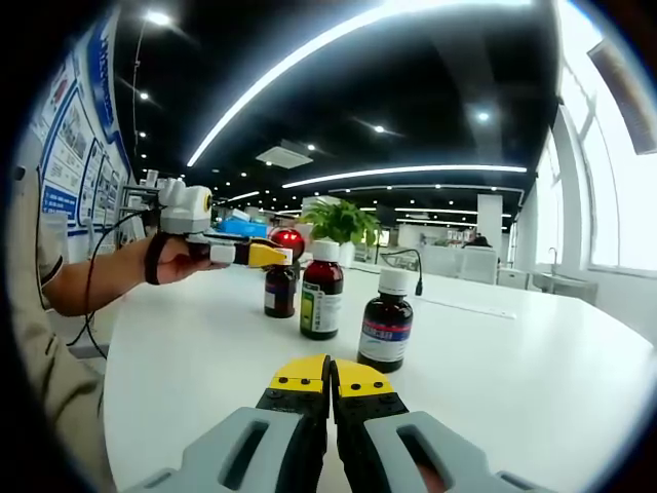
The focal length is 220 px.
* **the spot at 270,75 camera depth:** 1.75m.
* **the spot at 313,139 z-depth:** 3.52m.
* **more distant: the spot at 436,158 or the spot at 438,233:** The spot at 438,233.
